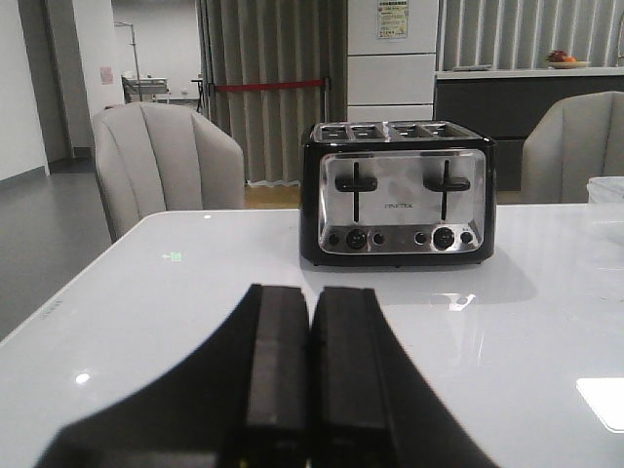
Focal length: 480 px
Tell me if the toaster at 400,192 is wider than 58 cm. Nope
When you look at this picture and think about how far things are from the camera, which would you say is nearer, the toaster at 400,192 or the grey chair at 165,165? The toaster
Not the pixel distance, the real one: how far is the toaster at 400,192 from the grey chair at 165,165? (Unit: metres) 1.179 m
